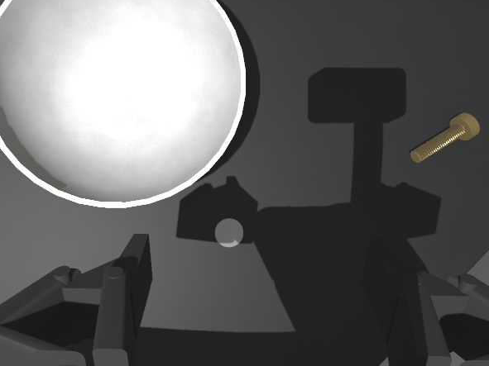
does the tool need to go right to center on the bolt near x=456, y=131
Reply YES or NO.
YES
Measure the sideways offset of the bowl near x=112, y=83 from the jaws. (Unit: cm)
9 centimetres to the left.
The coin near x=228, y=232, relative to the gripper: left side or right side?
Going by the photo, left.
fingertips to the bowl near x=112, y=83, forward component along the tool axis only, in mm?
That'd be 161 millimetres.
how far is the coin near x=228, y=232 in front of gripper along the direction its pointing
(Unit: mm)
123 millimetres from the fingertips.
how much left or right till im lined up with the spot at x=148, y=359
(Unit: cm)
Roughly 6 centimetres to the left for the spot at x=148, y=359.
